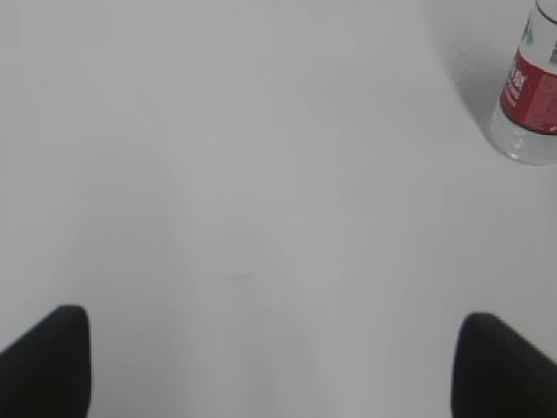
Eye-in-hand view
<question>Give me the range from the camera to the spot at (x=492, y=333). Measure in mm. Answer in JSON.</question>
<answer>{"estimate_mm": 109}</answer>
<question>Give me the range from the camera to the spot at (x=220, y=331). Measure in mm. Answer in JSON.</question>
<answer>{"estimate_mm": 385}</answer>
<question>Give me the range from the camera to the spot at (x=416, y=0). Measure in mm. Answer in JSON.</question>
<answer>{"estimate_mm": 610}</answer>
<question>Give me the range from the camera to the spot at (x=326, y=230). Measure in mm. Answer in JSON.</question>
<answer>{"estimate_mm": 433}</answer>
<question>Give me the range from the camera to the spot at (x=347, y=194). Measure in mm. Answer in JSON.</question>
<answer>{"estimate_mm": 454}</answer>
